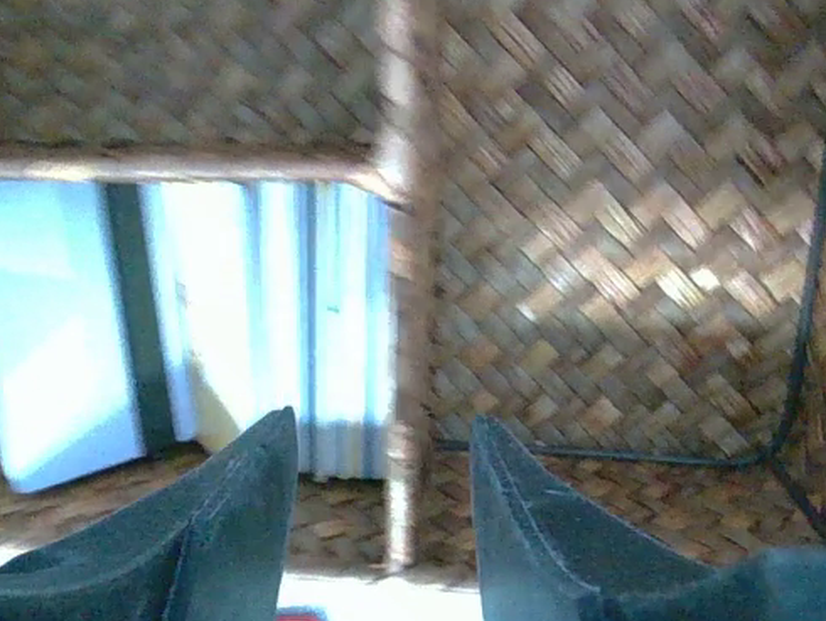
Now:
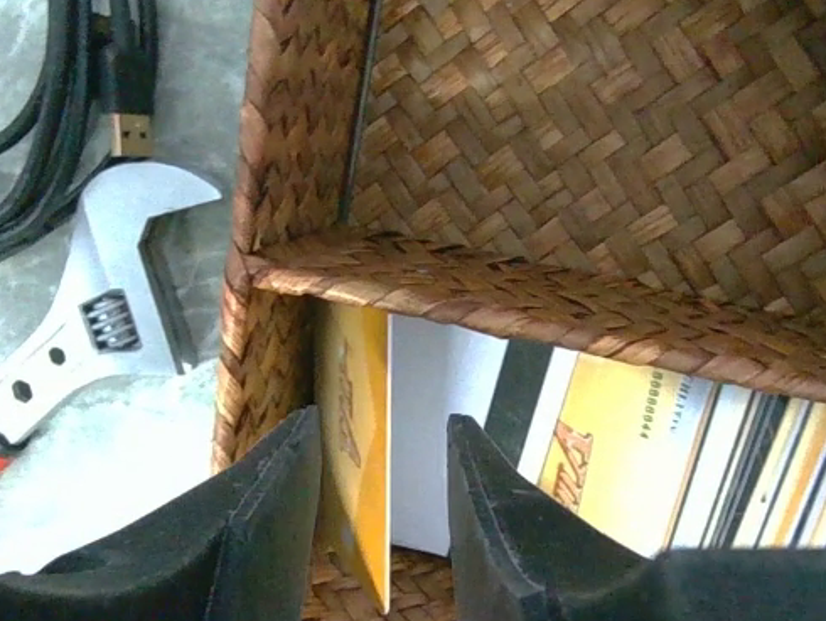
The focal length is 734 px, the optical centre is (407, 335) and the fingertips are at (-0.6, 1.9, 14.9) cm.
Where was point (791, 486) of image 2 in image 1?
[348, 287]
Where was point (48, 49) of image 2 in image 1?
out of view
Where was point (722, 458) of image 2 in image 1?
[288, 273]
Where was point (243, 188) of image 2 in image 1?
out of view
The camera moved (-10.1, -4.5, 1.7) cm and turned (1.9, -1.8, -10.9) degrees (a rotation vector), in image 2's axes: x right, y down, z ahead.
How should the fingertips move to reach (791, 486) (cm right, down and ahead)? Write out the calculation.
Match in image 1: (348, 287)
Lens distortion: small
Without the rotation = (348, 287) rotated by (-1.9, 1.8, 10.9) degrees = (379, 303)
Parallax in x = 379 - 791 = -412 px
Pixels from centre = 379 - 407 = -28 px
Depth = (focal length · move right - pixels from centre · move ahead) / parallax = (734 · (-10.1) - (-28) · 1.7) / (-412) = (-7413.4 - (-47.6)) / (-412) = -7365.8 / (-412) = 17.9 cm
Right of the camera = (x - centre x) · depth / focal length = (791 - 407) · 17.9 / 734 = 9.4 cm
Down from the camera = (y - centre y) · depth / focal length = (486 - 335) · 17.9 / 734 = 3.7 cm
From the fingertips = (right, down, depth) - fingertips = (9.4, 3.7, 17.9) - (-0.6, 1.9, 14.9) = (10.0, 1.8, 3.0) cm
Between the fingers? no
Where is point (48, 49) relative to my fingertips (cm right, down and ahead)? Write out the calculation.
Match in image 1: out of view, so can't triangulate
Depth ≈ 21.3 cm
Right of the camera ≈ -10.6 cm
Down from the camera ≈ -8.4 cm
From the fingertips = (right, down, depth) - fingertips = (-10.6, -8.4, 21.3) - (-0.6, 1.9, 14.9) = (-10.0, -10.3, 6.4) cm
Between the fingers? no
